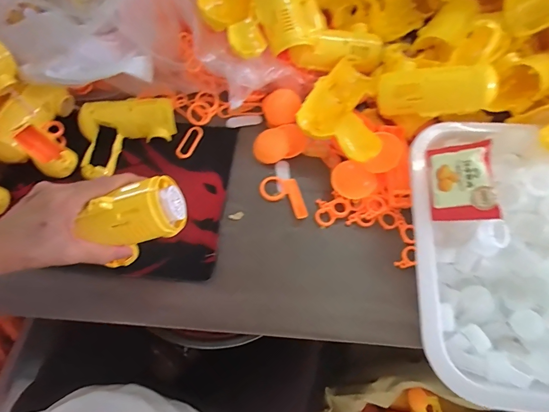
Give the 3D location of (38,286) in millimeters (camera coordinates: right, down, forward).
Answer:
(-280, 96, 426)

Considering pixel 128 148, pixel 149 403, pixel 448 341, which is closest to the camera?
pixel 448 341

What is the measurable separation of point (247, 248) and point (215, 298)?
0.073 m

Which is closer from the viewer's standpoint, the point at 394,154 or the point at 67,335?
the point at 394,154

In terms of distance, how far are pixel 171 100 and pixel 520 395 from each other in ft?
1.743

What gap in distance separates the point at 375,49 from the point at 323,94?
107 millimetres

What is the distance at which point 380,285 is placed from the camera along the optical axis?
1.421ft

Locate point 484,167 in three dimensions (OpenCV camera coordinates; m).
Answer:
(0.211, -0.038, 0.360)

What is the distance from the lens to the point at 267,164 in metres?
0.503

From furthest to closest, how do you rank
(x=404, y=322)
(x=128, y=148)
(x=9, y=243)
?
(x=128, y=148), (x=404, y=322), (x=9, y=243)

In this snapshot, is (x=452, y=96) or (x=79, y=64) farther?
(x=79, y=64)

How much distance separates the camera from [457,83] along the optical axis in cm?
41.5

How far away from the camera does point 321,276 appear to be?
0.449 m

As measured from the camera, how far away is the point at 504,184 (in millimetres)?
372

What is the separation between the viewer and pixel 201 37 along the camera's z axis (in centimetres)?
47.4

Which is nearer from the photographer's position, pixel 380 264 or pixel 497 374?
pixel 497 374

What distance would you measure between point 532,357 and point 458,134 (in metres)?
0.240

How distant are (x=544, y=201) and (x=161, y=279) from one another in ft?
1.406

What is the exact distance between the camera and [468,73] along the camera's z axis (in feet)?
1.337

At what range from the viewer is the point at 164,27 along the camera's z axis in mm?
525

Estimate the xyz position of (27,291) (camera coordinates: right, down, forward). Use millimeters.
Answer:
(-290, 100, 421)

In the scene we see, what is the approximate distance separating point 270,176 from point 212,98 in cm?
16.4

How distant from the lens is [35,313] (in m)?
0.422
